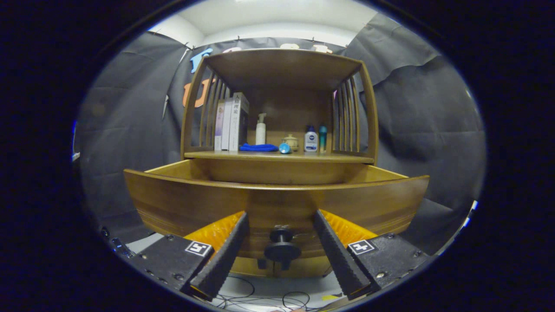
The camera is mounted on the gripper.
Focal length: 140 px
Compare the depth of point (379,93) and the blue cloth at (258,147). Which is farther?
point (379,93)
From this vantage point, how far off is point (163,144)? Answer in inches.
32.5 inches
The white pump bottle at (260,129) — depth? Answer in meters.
0.597 meters
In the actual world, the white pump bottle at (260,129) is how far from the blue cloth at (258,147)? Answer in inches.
5.2 inches
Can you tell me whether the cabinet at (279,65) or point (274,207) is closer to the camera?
point (274,207)
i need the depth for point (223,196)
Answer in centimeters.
13.1 centimeters
